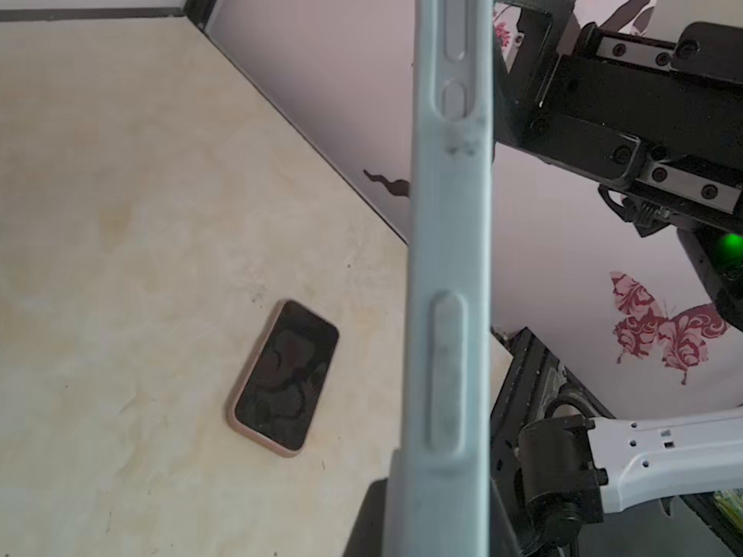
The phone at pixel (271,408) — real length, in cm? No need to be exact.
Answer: around 14 centimetres
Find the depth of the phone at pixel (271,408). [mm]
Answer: around 464 millimetres
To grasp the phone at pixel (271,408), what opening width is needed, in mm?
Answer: around 75 millimetres
